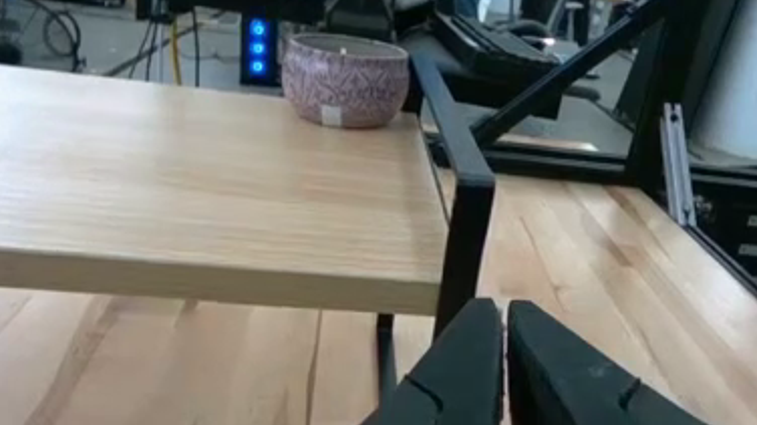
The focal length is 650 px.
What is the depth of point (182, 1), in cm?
103.6
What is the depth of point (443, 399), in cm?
7.0
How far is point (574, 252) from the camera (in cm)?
58.5
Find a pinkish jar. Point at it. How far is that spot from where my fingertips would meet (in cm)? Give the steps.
Where the fingertips would meet: pixel (509, 327), depth ~ 11.0 cm
Pinkish jar: pixel (347, 77), depth ~ 30.3 cm
Forward = object depth - fingertip depth = 30.3 - 11.0 = 19.3 cm
Right of the fingertips ~ -5.7 cm
Down from the fingertips ~ -8.2 cm
Distance = sqrt(forward**2 + right**2 + down**2) = sqrt(19.3**2 + (-5.7)**2 + (-8.2)**2) = 21.7 cm
